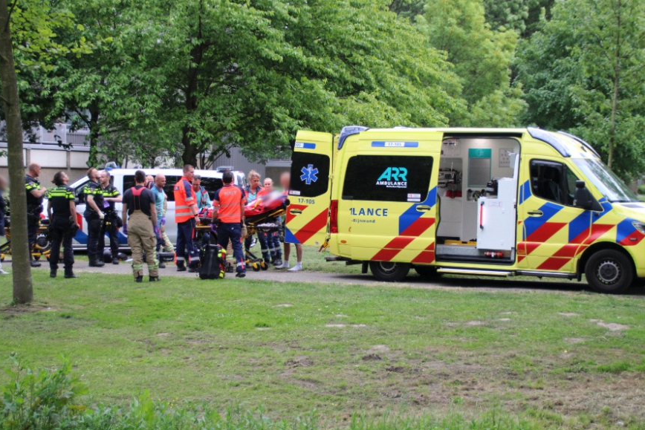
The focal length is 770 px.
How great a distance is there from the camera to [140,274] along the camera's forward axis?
12341mm

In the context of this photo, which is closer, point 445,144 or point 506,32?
point 445,144

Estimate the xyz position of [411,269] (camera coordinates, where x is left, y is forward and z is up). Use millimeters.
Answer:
(-1877, 16260, -1162)

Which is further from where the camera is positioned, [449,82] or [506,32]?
[506,32]

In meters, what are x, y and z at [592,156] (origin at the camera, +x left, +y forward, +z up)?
(-4.59, 13.03, 1.00)

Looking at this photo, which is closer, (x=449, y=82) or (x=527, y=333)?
(x=527, y=333)

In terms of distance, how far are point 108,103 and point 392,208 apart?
11.0 metres

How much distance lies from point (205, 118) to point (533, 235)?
12.5 meters

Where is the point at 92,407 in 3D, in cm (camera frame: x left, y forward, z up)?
(165, 553, -138)

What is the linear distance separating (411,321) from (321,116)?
14.9 metres

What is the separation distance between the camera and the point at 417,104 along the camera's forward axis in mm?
27856

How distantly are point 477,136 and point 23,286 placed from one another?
24.4 ft

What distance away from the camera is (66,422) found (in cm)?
476

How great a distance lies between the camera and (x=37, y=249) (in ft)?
52.6

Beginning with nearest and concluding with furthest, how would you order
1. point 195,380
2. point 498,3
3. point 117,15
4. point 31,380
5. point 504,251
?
1. point 31,380
2. point 195,380
3. point 504,251
4. point 117,15
5. point 498,3

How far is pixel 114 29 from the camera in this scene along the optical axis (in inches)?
876

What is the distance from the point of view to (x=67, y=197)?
13048mm

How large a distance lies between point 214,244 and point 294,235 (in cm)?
161

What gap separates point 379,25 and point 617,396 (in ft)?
74.2

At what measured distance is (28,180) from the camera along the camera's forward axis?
14.1 m

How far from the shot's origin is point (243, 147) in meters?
28.8

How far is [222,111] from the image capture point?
2240 centimetres

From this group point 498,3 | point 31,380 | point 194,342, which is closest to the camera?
point 31,380
